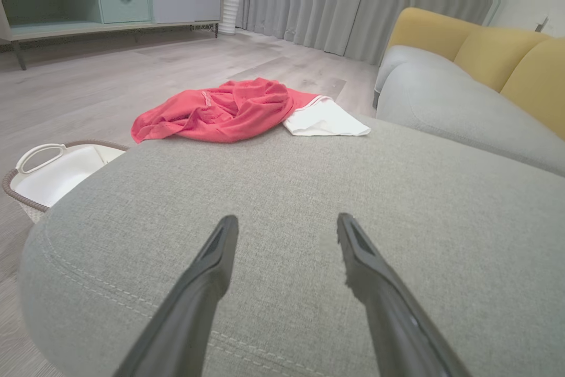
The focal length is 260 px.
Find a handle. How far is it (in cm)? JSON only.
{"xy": [43, 147], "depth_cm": 55.4}
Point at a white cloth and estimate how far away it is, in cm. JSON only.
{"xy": [319, 119], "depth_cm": 36.2}
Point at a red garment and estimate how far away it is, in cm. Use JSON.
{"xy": [224, 114], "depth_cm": 33.9}
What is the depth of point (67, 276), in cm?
18.7
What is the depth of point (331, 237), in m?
0.222
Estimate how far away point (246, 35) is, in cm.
330.7
